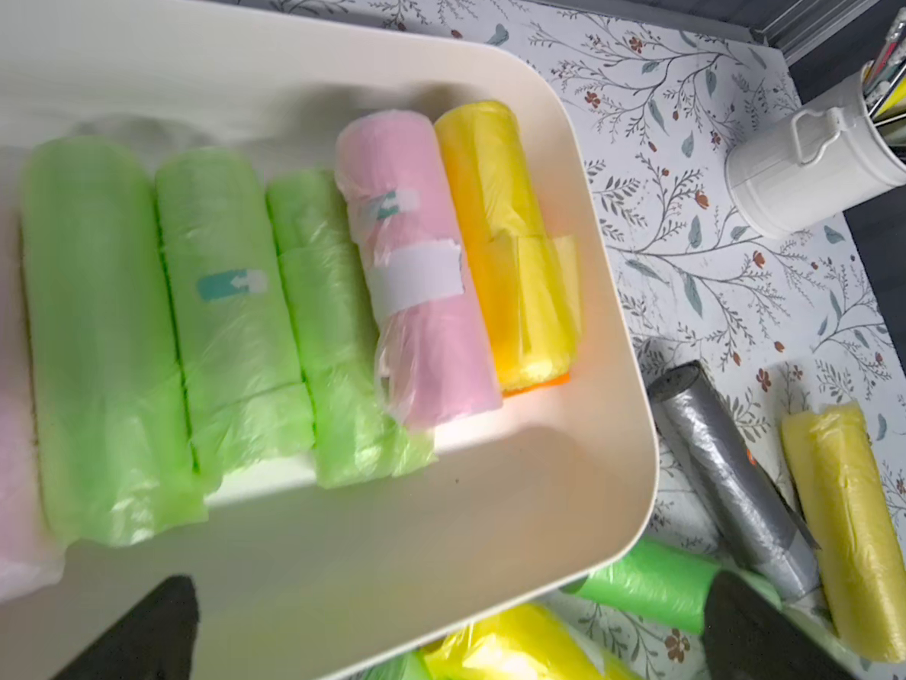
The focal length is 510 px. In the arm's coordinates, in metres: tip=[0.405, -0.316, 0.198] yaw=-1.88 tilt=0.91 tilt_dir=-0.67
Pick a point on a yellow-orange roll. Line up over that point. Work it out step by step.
Yellow-orange roll: at (506, 232)
Spot straight below the gripper: (297, 550)
Offset right in the image ~ 0.070 m
Offset up in the image ~ 0.129 m
Image right, in the arm's axes = (cos(yaw), sin(yaw)) = (cos(-1.88), sin(-1.88)) = (-0.304, -0.953)
Image up, in the arm's axes = (-sin(yaw), cos(yaw)) = (0.953, -0.304)
Move = offset right * image right + offset up * image up = 0.070 * (-0.304, -0.953) + 0.129 * (0.953, -0.304) = (0.102, -0.106) m
Target = tip + move = (0.405, -0.316) + (0.102, -0.106) = (0.507, -0.422) m
Distance to move = sqrt(0.102**2 + (-0.106)**2) = 0.147 m
Lined up before the move (within 0.02 m)? 0.147 >= 0.02, so no
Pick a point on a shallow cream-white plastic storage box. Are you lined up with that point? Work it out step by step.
Shallow cream-white plastic storage box: at (428, 535)
Spot straight below the gripper: (297, 550)
Offset right in the image ~ 0.062 m
Offset up in the image ~ 0.005 m
Image right, in the arm's axes = (cos(yaw), sin(yaw)) = (cos(-1.88), sin(-1.88)) = (-0.304, -0.953)
Image up, in the arm's axes = (-sin(yaw), cos(yaw)) = (0.953, -0.304)
Move = offset right * image right + offset up * image up = 0.062 * (-0.304, -0.953) + 0.005 * (0.953, -0.304) = (-0.014, -0.061) m
Target = tip + move = (0.405, -0.316) + (-0.014, -0.061) = (0.391, -0.377) m
Distance to move = sqrt((-0.014)**2 + (-0.061)**2) = 0.063 m
Lined up (within 0.02 m)? 0.063 >= 0.02, so no
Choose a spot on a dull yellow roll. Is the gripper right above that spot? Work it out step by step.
Dull yellow roll: at (849, 535)
Spot straight below the gripper: (297, 550)
Offset right in the image ~ 0.369 m
Offset up in the image ~ 0.001 m
Image right, in the arm's axes = (cos(yaw), sin(yaw)) = (cos(-1.88), sin(-1.88)) = (-0.304, -0.953)
Image up, in the arm's axes = (-sin(yaw), cos(yaw)) = (0.953, -0.304)
Move = offset right * image right + offset up * image up = 0.369 * (-0.304, -0.953) + 0.001 * (0.953, -0.304) = (-0.111, -0.352) m
Target = tip + move = (0.405, -0.316) + (-0.111, -0.352) = (0.294, -0.668) m
Distance to move = sqrt((-0.111)**2 + (-0.352)**2) = 0.369 m
Lined up (within 0.02 m)? 0.369 >= 0.02, so no
